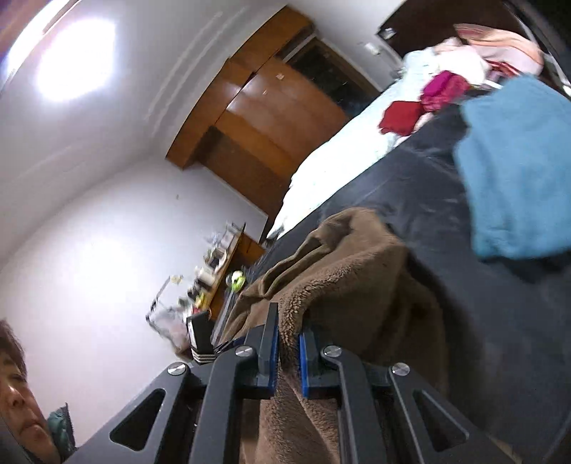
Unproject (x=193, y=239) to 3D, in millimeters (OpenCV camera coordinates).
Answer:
(-1221, -142, 2611)

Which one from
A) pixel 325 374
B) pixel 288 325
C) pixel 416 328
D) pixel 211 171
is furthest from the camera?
pixel 211 171

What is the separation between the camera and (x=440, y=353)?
0.444 ft

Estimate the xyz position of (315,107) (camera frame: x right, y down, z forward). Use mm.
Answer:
(392, -2159, 2789)

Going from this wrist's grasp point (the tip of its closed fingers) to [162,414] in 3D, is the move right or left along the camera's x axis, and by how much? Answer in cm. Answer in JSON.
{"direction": "left", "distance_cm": 3.9}

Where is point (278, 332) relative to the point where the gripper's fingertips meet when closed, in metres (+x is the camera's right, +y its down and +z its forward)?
(-0.006, 0.002, -0.031)

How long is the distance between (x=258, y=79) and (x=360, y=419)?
11.744ft

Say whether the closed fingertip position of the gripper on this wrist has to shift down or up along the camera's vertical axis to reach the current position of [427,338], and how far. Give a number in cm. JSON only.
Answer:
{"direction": "down", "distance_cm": 3.8}

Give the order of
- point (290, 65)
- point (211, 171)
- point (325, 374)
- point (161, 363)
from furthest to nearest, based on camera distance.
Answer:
point (211, 171) → point (290, 65) → point (161, 363) → point (325, 374)

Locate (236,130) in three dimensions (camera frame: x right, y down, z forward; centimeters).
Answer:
(-81.6, -185.6, 294.8)

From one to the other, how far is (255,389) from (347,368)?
0.108 ft

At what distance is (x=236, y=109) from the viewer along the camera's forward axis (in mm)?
2770

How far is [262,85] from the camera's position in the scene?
254.9 centimetres

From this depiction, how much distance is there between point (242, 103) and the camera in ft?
8.894

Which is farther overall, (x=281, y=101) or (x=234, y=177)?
(x=234, y=177)

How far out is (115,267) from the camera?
1.634m

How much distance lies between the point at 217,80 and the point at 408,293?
144.57 inches

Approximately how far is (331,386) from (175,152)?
391.4 cm

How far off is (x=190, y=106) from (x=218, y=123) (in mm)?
593

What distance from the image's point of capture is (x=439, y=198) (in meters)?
0.240

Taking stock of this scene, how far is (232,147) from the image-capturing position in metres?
3.314

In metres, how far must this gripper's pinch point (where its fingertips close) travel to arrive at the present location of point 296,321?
0.030

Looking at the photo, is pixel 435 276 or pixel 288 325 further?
pixel 435 276

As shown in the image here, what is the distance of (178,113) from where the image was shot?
2.693 m

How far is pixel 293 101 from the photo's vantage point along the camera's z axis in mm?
2729

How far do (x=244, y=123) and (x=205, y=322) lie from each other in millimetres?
3352
